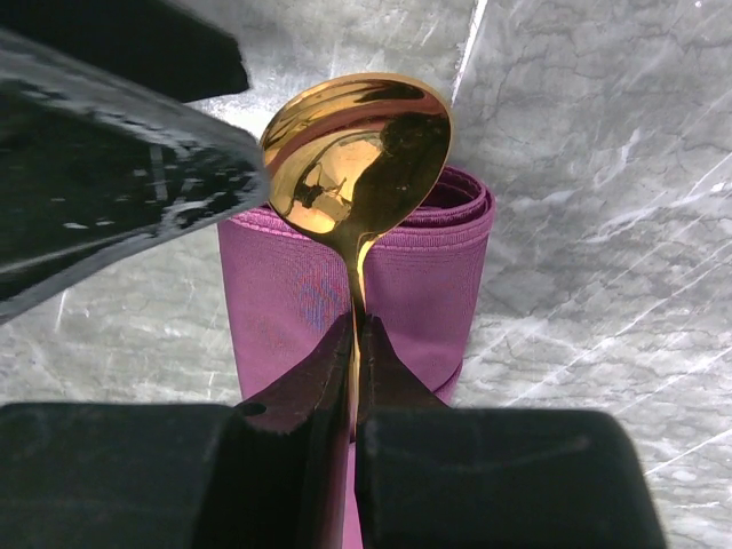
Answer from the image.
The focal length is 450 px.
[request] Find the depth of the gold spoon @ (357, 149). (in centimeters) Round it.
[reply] 10 cm
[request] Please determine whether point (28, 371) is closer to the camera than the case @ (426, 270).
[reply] no
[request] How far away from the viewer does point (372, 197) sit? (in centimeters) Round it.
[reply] 11 cm
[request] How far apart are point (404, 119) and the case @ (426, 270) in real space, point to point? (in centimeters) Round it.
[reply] 5 cm
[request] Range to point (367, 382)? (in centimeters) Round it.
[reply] 9 cm
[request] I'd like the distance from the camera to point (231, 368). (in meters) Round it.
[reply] 0.20 m
